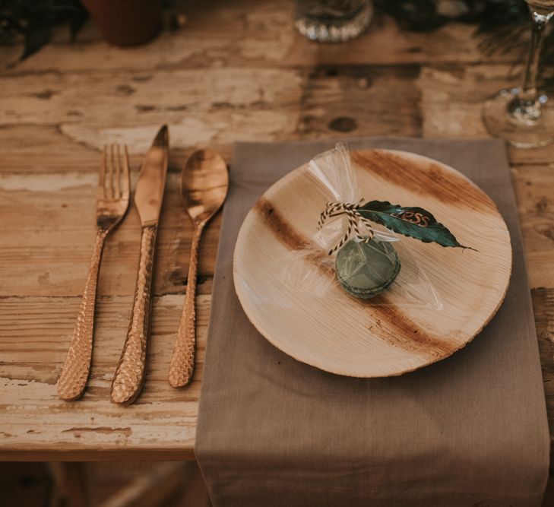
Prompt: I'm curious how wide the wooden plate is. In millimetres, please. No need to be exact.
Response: 190 millimeters.

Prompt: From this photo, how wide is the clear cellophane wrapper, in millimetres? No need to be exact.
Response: 95 millimeters.

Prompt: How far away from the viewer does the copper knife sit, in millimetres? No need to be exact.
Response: 664 millimeters.

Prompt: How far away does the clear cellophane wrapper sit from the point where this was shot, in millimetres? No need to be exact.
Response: 643 millimeters.

